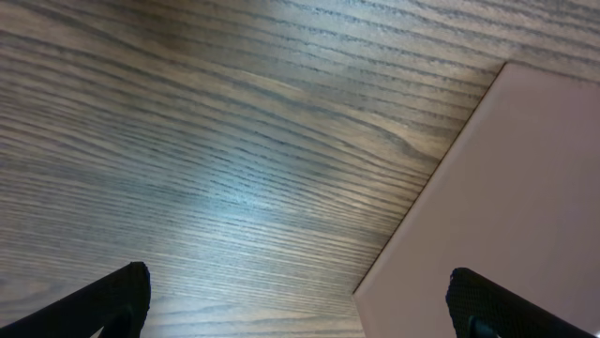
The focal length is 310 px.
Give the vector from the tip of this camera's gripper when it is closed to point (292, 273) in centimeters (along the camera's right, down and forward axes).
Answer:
(-0.4, 3.9, 12.0)

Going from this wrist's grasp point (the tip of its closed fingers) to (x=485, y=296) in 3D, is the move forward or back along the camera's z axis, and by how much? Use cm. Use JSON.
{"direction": "back", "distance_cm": 1.8}

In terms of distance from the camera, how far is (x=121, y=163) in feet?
0.515

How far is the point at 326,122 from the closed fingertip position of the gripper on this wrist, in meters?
0.088

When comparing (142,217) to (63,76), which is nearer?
(63,76)

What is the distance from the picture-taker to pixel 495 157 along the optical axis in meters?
0.148

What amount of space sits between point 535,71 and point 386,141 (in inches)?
3.30

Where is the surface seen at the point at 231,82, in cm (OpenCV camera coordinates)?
(-3.3, -4.1, 14.3)

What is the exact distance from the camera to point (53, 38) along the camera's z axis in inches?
4.93

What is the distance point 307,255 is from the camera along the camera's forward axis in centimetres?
20.9

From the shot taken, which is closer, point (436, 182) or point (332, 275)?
point (436, 182)

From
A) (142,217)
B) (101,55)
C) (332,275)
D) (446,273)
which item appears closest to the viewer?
(101,55)

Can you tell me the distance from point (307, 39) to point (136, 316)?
12.4 cm

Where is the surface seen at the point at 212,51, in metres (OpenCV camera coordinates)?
(-0.039, -0.053, 0.135)

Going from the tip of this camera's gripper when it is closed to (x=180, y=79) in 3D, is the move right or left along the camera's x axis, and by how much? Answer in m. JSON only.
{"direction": "left", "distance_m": 0.054}

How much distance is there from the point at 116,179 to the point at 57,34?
0.071m

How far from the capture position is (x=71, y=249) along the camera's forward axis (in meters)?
0.181

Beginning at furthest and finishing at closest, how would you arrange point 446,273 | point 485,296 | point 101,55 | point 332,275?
point 332,275
point 446,273
point 101,55
point 485,296

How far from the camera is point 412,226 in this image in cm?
19.0

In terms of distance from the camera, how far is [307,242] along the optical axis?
202 millimetres

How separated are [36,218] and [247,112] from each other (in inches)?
5.25

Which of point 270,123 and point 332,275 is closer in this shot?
point 270,123

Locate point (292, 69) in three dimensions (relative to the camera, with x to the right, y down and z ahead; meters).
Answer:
(-0.004, -0.047, 0.144)

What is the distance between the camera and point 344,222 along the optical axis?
0.648 ft

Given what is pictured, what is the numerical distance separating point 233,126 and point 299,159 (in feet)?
0.130

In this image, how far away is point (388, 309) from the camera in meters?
0.186

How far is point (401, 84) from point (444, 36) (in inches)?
1.14
